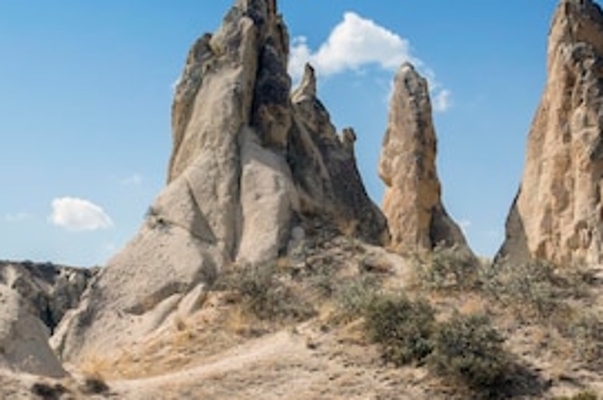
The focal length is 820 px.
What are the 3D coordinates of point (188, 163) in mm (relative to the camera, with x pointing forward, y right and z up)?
(22032, -3112, 979)

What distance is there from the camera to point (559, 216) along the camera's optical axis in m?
23.1

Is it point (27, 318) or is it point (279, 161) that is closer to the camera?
point (27, 318)

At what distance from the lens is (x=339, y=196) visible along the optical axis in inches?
893

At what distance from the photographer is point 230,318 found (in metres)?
16.5

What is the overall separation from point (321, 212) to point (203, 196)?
121 inches

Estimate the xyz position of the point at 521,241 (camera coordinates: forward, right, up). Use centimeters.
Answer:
(2486, 646, -126)

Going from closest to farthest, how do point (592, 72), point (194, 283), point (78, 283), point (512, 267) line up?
point (512, 267), point (194, 283), point (592, 72), point (78, 283)

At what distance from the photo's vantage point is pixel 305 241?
764 inches

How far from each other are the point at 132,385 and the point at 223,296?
5.08 m

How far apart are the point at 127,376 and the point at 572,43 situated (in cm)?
1594

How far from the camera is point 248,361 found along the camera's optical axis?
13.3 metres

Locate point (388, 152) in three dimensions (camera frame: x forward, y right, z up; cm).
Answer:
(2899, 295, 162)

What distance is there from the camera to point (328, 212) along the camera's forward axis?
70.3 feet

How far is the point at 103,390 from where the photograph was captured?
1197 centimetres

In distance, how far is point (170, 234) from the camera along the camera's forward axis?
1986cm

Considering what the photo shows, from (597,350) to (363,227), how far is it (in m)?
10.6

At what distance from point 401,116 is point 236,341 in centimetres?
1484

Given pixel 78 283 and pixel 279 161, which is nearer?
pixel 279 161

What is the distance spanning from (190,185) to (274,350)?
7.92 meters

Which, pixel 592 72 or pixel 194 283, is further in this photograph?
pixel 592 72

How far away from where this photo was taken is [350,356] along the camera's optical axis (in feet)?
42.8

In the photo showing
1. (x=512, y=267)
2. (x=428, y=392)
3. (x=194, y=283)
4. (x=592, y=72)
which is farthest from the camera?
(x=592, y=72)
